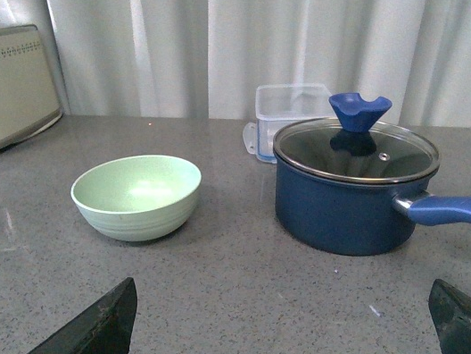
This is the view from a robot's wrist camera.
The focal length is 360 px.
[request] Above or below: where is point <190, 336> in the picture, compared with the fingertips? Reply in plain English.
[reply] Point <190, 336> appears below the fingertips in the picture.
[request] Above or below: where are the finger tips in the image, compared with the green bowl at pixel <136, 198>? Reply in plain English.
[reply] The finger tips appear below the green bowl at pixel <136, 198> in the image.
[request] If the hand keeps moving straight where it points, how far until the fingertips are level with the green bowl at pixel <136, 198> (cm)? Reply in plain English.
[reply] 29.8 centimetres or so.
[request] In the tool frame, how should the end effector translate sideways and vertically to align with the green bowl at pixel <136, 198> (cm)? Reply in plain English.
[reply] Go 14.2 centimetres to the left and 13.4 centimetres down.
